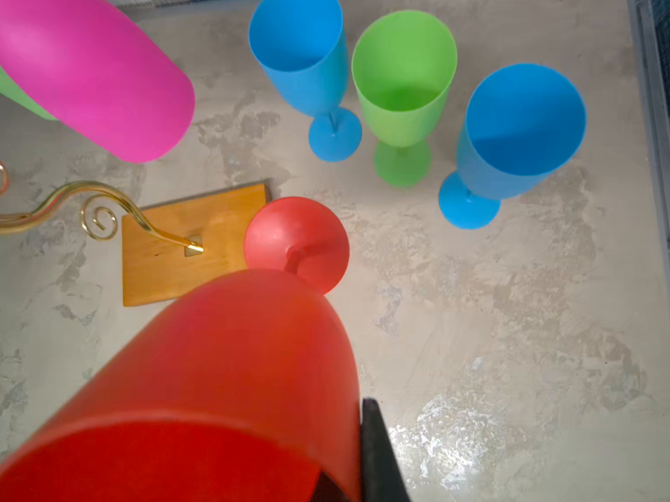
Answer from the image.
What is the depth value of point column 615, row 85? Report lengths in centimetres. Round it.
35 cm
Does point column 339, row 96 lie beyond 60 cm of the camera? Reply YES or NO.
NO
how far away is point column 639, row 85 from point column 355, row 176
Report lengths in centimetres. Round it.
37 cm
As seen in the photo, which lies farther from the camera: point column 467, row 180 or point column 639, row 85?
point column 639, row 85
Guess how far point column 355, row 176 is from the lens. Report lengths in centimetres. Round it.
40 cm
Depth-wise, point column 614, row 213 or point column 449, row 77: which comes first?
point column 449, row 77
